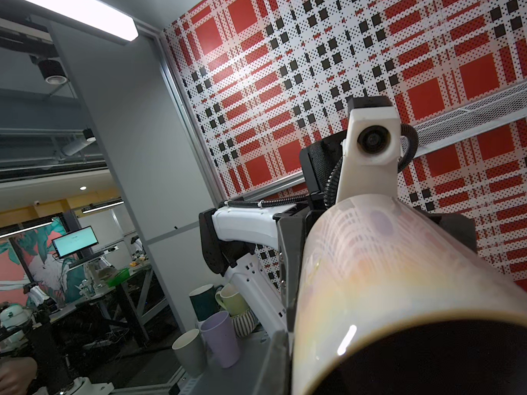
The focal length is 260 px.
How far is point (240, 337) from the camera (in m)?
0.86
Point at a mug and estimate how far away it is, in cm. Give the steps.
Location: (229, 298)
Edge pixels: (221, 289), (241, 313)
Size in pixels = √((241 − 221)² + (313 − 289)²) = 31 px
Actual size ≈ 10.3 cm
Distance = focal length × actual size / size in pixels = 260 × 10.3 / 31 = 86.4 cm
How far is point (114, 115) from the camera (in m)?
0.88
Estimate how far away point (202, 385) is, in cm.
72.0
